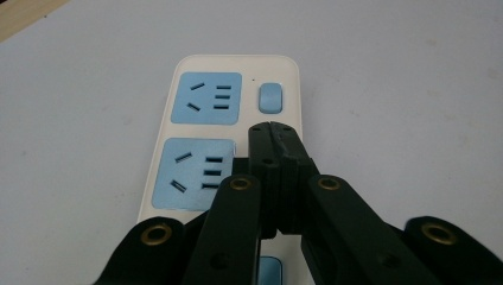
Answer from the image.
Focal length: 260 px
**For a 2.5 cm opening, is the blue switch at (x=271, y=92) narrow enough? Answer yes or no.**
yes

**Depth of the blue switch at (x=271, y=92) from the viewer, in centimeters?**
13.5 cm

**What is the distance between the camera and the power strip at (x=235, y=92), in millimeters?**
138 mm

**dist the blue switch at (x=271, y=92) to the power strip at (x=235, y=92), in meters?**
0.019 m

